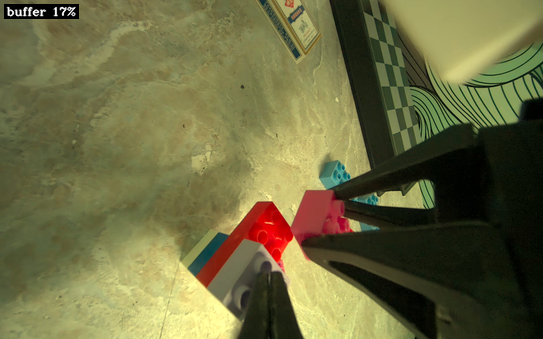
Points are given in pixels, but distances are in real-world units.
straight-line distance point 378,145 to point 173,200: 34.5 cm
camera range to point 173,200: 15.0 cm
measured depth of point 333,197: 12.0 cm
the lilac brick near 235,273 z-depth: 9.7 cm
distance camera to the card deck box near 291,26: 25.0 cm
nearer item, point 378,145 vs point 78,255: point 78,255
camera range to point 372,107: 34.2 cm
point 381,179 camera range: 10.8 cm
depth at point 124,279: 12.8 cm
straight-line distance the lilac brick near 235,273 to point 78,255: 10.2 cm
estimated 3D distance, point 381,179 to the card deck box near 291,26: 23.5 cm
